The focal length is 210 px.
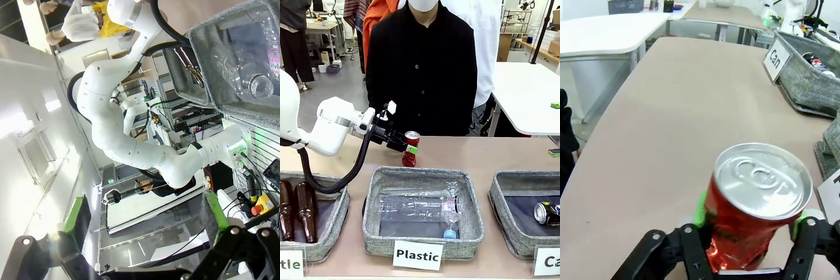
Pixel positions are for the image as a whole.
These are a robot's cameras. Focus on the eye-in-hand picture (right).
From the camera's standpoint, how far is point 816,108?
35.3cm

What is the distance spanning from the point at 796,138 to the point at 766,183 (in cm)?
25.2

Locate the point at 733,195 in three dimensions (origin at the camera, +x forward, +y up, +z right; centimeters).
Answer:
(9.1, -2.4, 1.4)

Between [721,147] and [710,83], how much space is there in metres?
0.18

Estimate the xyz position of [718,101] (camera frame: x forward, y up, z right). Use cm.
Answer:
(36.7, 6.7, 3.3)

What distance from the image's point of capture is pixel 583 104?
5.213ft

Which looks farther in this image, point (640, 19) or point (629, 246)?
point (640, 19)

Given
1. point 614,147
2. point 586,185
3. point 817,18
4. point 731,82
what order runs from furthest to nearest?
point 817,18, point 731,82, point 614,147, point 586,185

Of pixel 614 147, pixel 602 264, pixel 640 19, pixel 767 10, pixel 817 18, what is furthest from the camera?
pixel 767 10

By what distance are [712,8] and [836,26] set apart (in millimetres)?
2124

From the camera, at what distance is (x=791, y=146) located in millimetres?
298

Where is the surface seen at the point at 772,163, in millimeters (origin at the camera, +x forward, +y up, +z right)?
(106, -12, 38)

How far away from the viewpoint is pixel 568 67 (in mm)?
1299

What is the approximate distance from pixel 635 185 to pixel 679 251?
0.15 metres

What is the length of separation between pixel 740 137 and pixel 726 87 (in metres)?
0.14

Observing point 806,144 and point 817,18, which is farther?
point 817,18

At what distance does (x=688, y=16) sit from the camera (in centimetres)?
130.0

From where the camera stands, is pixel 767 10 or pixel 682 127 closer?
pixel 682 127

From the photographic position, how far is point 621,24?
0.78 metres

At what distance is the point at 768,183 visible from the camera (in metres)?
0.10

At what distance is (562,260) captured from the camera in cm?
15.4

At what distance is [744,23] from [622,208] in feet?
4.89

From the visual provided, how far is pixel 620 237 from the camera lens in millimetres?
184
